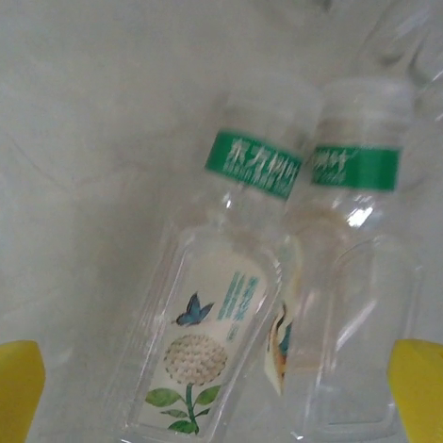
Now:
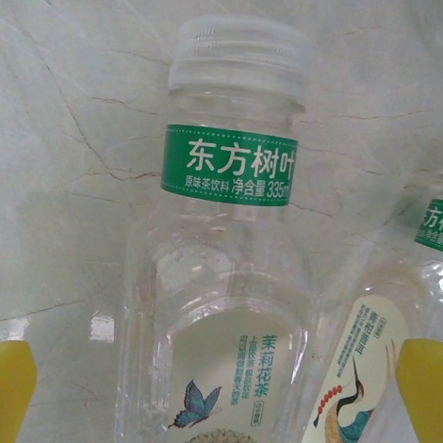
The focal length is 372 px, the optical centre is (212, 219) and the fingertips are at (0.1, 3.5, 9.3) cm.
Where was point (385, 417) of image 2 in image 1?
[297, 326]
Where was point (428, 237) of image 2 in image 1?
[313, 177]
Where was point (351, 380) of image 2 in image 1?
[281, 305]
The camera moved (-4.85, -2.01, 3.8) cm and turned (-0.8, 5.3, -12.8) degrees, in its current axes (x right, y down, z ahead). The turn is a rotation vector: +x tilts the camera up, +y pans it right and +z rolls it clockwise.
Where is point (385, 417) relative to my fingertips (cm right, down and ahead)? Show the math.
Match in image 1: (297, 326)
Lens distortion: small
With the camera's turn undone = (297, 326) rotated by (0.8, -5.3, 12.8) degrees = (237, 331)
Disparity in x = 237 - 385 = -148 px
Pixels from centre = 237 - 212 = 25 px
Depth = (focal length * move right - pixels from centre * move ahead) / disparity = (372 * (-4.85) - 25 * 3.8) / (-148) = (-1804.2 - 95) / (-148) = -1899.2 / (-148) = 12.8 cm
Right of the camera: about 6.1 cm
Down from the camera: about 6.9 cm
From the fingertips = (right, down, depth) - fingertips = (6.1, 6.9, 12.8) - (0.1, 3.5, 9.3) = (6.0, 3.4, 3.5) cm
Would closing now pinch that exact spot? no
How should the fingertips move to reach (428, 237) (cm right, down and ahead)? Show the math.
Match in image 1: (313, 177)
Lens distortion: small
With the camera's turn undone = (313, 177) rotated by (0.8, -5.3, 12.8) degrees = (284, 192)
Disparity in x = 284 - 428 = -144 px
Pixels from centre = 284 - 212 = 72 px
Depth = (focal length * move right - pixels from centre * move ahead) / disparity = (372 * (-4.85) - 72 * 3.8) / (-144) = (-1804.2 - 273.6) / (-144) = -2077.8 / (-144) = 14.4 cm
Right of the camera = (x - centre x) * depth / focal length = (428 - 212) * 14.4 / 372 = 8.4 cm
Down from the camera = (y - centre y) * depth / focal length = (237 - 219) * 14.4 / 372 = 0.7 cm
From the fingertips = (right, down, depth) - fingertips = (8.4, 0.7, 14.4) - (0.1, 3.5, 9.3) = (8.3, -2.8, 5.1) cm
Would closing now pinch that exact spot? no
